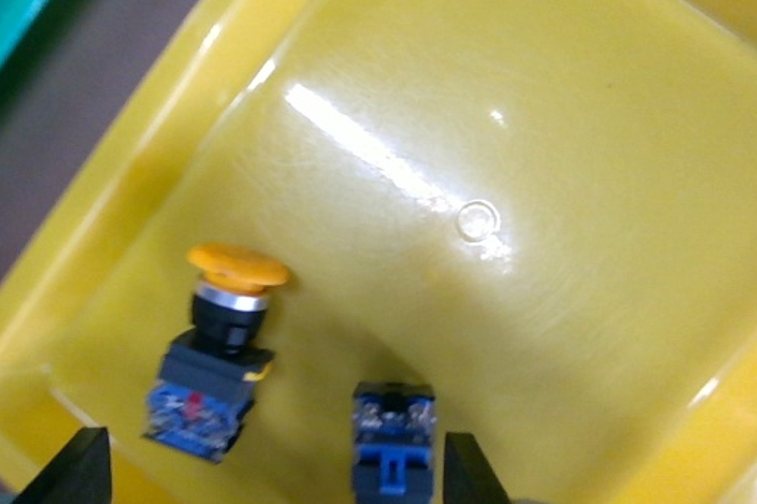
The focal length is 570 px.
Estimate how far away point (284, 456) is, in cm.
23.7
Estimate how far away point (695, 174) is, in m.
0.213
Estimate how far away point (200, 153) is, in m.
0.237
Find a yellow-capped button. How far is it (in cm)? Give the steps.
Position in the image: (235, 269)
Edges: (187, 259), (287, 279)
Apparent size = √((287 − 187)² + (279 − 259)²) = 102 px
Real size ≈ 3.7 cm
Depth = focal length × real size / apparent size = 570 × 3.7 / 102 = 20.7 cm
